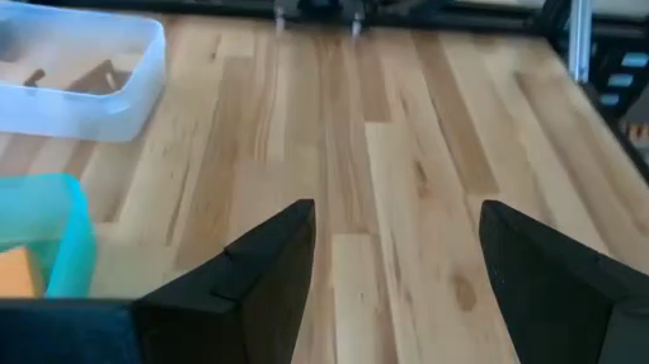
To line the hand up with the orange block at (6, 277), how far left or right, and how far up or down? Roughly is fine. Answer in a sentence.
For a straight-on approach to the orange block at (6, 277), shift the end effector 10 inches to the left and 5 inches down.

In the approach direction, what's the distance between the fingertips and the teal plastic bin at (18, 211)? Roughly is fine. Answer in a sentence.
The forward offset of the teal plastic bin from the gripper's fingertips along the tool axis is 7 inches.

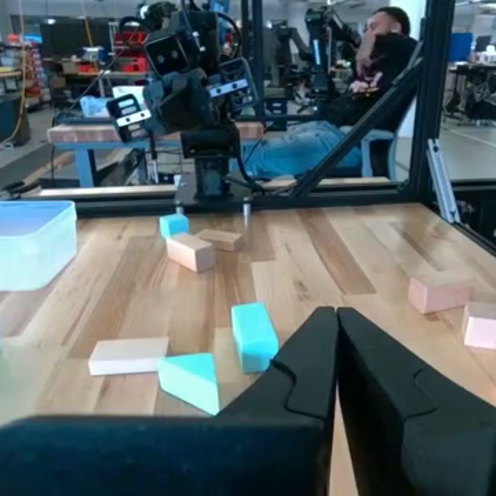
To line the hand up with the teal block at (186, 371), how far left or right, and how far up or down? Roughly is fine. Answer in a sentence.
For a straight-on approach to the teal block at (186, 371), shift the end effector 4 inches to the left and 5 inches down.

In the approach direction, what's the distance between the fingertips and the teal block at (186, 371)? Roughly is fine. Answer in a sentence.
The forward offset of the teal block at (186, 371) from the gripper's fingertips along the tool axis is 7 inches.

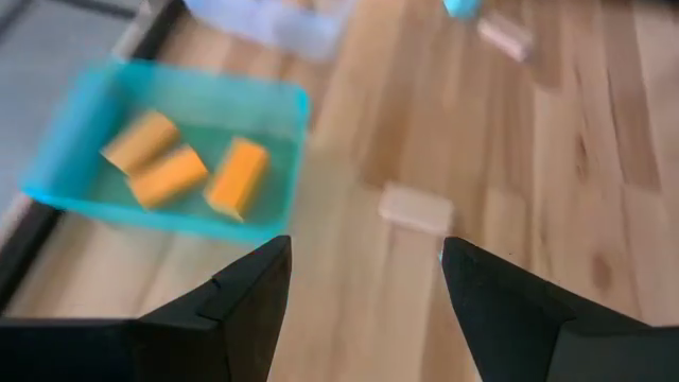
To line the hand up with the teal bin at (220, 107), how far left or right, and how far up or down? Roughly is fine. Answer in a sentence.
For a straight-on approach to the teal bin, shift the end effector 5 inches to the left and 1 inch up.

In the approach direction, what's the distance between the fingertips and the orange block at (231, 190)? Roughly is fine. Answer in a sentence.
The forward offset of the orange block at (231, 190) from the gripper's fingertips along the tool axis is 7 inches.

